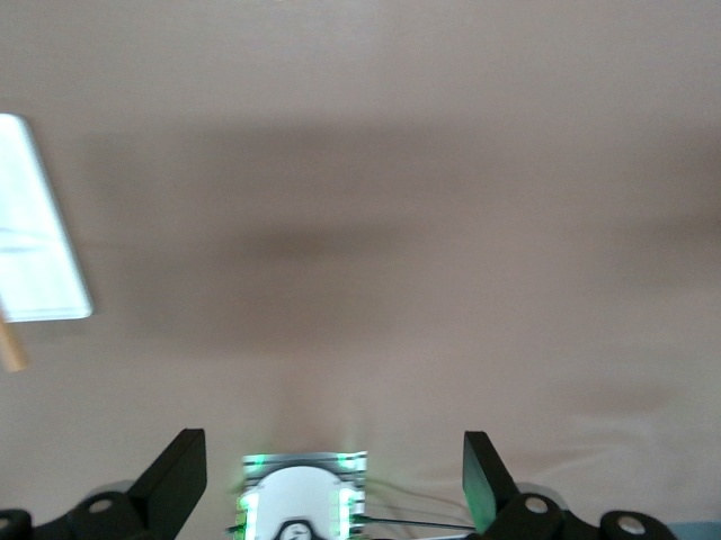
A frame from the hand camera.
What's the straight distance from the spot at pixel x=498, y=199 over to the spot at pixel x=454, y=449? (Unit: mm) Return JSON.
=> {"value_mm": 437}
I want to know how far the spot at pixel x=498, y=199 is from the camera. (Unit: mm) Return JSON.
=> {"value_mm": 528}
How far is it from the spot at pixel x=691, y=208 over to the spot at pixel x=217, y=97? (Unit: mm) Return JSON.
=> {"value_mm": 592}
am i right that the spot at pixel x=213, y=264 is further from camera than the spot at pixel x=454, y=449
Return JSON.
=> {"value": false}
